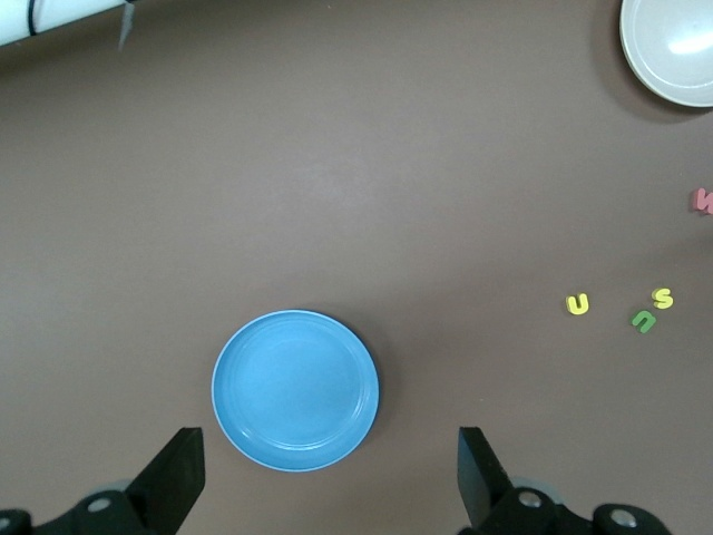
* **distance from fingertips to the blue plate located at <295, 390>:** 38.0 cm
